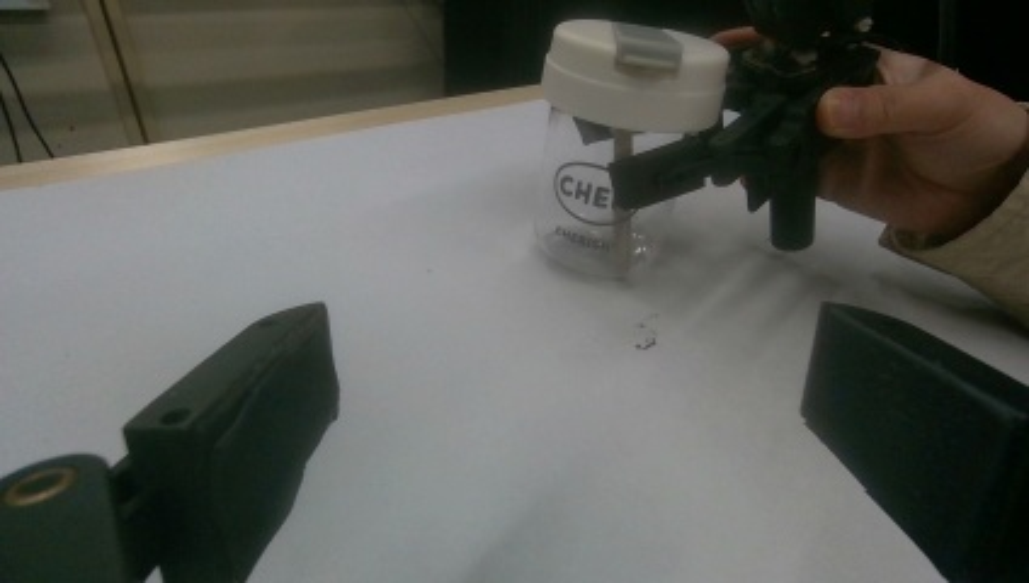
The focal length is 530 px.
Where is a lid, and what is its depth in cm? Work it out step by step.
Location: (634, 78)
Edge pixels: (547, 64), (722, 91)
Apparent size = √((722 − 547)² + (91 − 64)²) = 177 px
Real size ≈ 7.5 cm
Distance from the camera = focal length × real size / apparent size = 530 × 7.5 / 177 = 22.5 cm
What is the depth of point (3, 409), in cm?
18.4
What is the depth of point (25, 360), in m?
0.202
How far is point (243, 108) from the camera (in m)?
1.468
